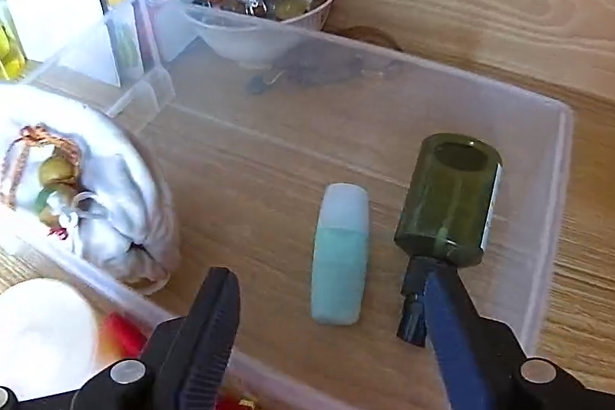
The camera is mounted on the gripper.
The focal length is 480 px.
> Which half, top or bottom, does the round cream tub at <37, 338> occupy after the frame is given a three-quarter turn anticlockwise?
top
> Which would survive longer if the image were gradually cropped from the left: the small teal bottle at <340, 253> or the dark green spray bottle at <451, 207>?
the dark green spray bottle
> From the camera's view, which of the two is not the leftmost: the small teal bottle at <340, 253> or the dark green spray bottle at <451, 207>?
the dark green spray bottle
